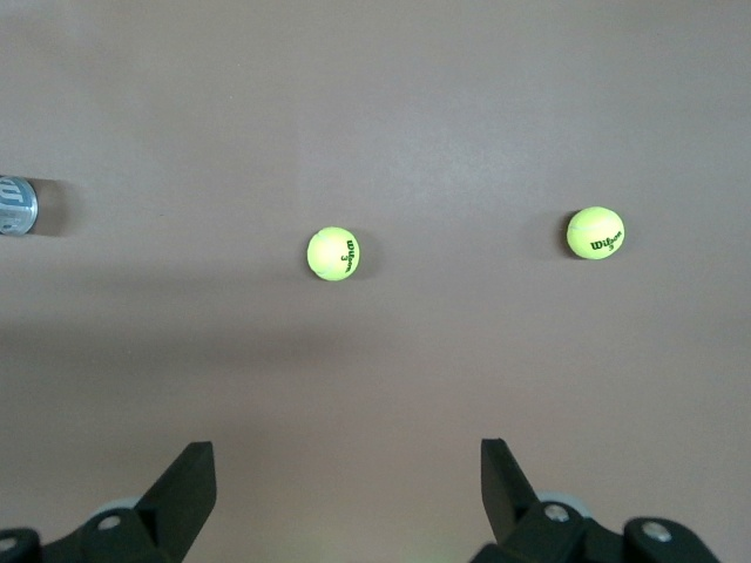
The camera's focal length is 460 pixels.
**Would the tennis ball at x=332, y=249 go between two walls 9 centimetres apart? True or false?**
True.

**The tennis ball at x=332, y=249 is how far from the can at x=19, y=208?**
39.5 centimetres.

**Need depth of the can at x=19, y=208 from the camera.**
56.1 centimetres.

